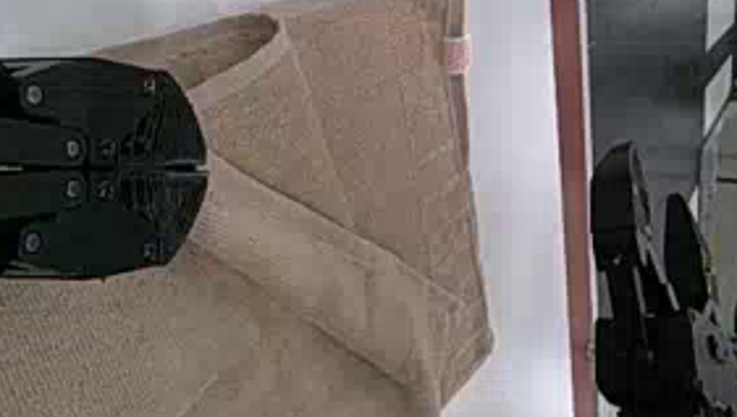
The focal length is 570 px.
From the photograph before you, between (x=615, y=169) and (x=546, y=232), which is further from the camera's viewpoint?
(x=546, y=232)

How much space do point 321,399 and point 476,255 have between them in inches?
6.92

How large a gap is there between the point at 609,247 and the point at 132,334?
0.252m

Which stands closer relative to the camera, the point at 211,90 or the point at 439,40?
the point at 211,90

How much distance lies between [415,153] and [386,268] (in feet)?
0.265

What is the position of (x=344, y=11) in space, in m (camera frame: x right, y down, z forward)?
(-0.014, -0.115, 0.325)

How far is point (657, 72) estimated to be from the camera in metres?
4.090

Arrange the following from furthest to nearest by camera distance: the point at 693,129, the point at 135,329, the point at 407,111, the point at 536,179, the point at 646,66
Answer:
the point at 693,129
the point at 646,66
the point at 536,179
the point at 407,111
the point at 135,329

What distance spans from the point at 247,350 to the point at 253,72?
5.64 inches

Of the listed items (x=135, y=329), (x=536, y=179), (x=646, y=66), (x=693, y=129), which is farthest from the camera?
(x=693, y=129)

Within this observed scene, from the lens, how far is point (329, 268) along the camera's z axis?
332 mm

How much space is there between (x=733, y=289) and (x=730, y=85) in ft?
10.537

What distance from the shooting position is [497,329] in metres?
0.559

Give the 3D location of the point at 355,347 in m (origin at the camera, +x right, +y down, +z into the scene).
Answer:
(-0.008, 0.087, 0.368)

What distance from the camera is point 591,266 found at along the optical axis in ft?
10.931

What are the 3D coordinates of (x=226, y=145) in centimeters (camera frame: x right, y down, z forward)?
(-6.8, -3.1, 27.5)

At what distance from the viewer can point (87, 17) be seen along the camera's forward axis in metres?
0.237

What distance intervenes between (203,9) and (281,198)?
102 millimetres

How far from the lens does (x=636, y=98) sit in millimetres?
3750

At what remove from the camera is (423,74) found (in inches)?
15.14

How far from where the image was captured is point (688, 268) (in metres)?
0.397

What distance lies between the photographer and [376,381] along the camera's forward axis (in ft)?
1.293

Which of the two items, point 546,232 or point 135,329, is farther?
point 546,232
